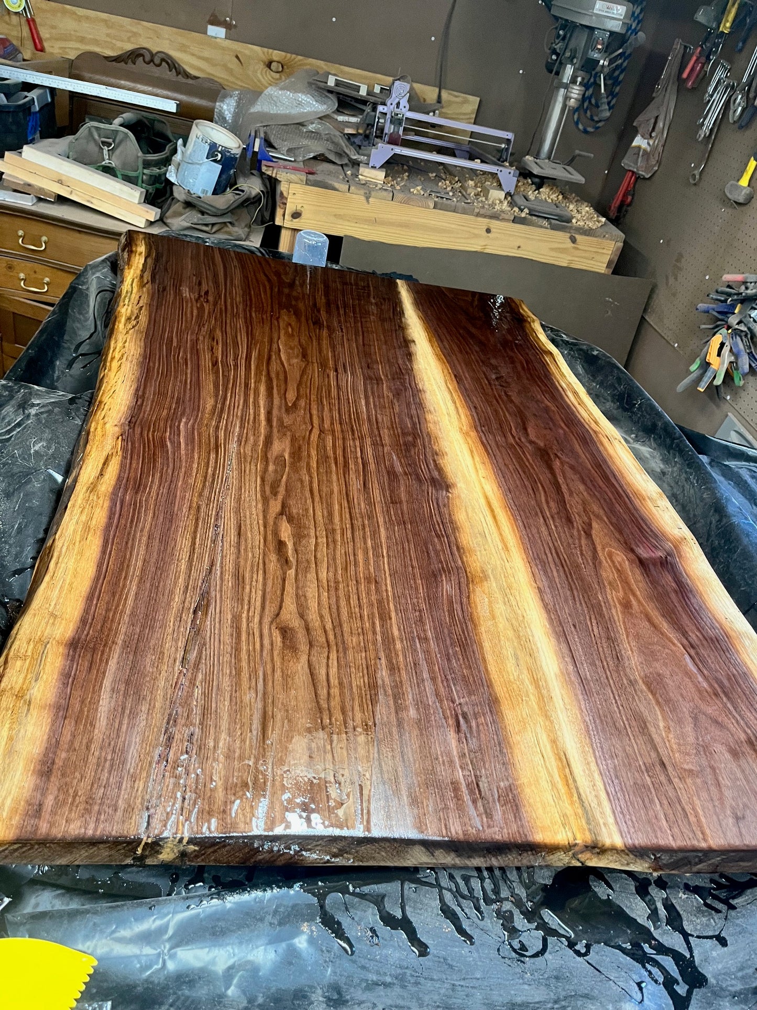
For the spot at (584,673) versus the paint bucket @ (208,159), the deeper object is the paint bucket @ (208,159).
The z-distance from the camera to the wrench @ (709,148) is 2.46 m.
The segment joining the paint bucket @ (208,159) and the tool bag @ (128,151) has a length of 0.23 m.
